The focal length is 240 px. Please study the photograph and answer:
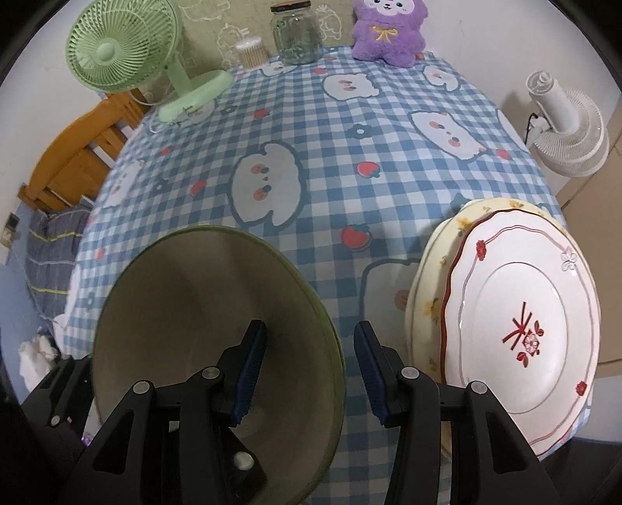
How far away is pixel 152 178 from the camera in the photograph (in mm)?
272

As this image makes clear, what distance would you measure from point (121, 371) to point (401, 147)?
304 mm

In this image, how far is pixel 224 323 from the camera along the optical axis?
0.413ft

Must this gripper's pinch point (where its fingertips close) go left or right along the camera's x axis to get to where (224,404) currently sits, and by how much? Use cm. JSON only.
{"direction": "left", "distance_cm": 2.9}

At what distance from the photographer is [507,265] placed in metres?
0.132

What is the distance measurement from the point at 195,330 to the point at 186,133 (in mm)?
328

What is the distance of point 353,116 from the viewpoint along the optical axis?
24.9cm

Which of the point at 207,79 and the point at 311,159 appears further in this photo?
the point at 207,79

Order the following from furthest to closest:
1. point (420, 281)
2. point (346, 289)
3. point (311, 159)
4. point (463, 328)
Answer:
point (311, 159) → point (346, 289) → point (420, 281) → point (463, 328)

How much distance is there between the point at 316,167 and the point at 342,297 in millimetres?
133

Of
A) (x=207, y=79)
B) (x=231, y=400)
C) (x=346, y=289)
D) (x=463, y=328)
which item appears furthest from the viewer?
(x=207, y=79)

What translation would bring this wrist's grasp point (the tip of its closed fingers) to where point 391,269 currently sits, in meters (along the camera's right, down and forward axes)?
(0.062, -0.034, 0.048)

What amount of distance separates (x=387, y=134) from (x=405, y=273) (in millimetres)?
165

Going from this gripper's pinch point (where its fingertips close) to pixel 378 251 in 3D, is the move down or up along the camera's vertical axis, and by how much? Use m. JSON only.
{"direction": "up", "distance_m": 0.049}

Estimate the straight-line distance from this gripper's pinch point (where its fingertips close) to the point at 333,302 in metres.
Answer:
0.050

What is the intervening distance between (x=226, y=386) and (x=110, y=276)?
270mm

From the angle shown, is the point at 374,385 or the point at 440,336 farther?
the point at 440,336

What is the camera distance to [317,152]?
0.765ft

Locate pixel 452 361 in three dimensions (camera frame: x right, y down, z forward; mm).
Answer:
(73, 48, 100)

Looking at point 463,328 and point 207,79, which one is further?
point 207,79

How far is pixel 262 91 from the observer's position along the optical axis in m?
0.310

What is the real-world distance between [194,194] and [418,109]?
303 millimetres

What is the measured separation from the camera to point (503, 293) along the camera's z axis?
12.9cm

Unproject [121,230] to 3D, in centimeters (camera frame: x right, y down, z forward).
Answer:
(-25.2, -4.9, 24.7)

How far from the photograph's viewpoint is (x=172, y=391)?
0.068 m

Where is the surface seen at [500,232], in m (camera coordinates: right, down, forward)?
(0.130, -0.023, 0.124)

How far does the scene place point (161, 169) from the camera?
0.275m
